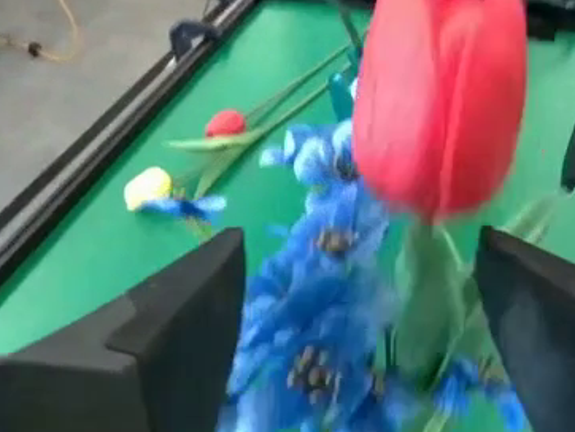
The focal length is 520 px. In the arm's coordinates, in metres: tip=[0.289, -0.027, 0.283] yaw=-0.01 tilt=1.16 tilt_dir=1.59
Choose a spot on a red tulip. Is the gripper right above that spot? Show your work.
Red tulip: pixel (440, 84)
Going straight down, the gripper lands: below the image
Offset right in the image ≈ 0.014 m
Offset up in the image ≈ 0.010 m
Image right, in the arm's axes = (cos(yaw), sin(yaw)) = (cos(-0.01), sin(-0.01)) = (1.000, -0.010)
Image up, in the arm's axes = (-sin(yaw), cos(yaw)) = (0.010, 1.000)
Move = offset right × image right + offset up × image up = 0.014 × (1.000, -0.010) + 0.010 × (0.010, 1.000) = (0.014, 0.010) m
Target = tip + move = (0.289, -0.027) + (0.014, 0.010) = (0.303, -0.017) m
Distance to move = √(0.014² + 0.010²) = 0.017 m
Lined up (within 0.02 m)? 0.017 < 0.02, so yes
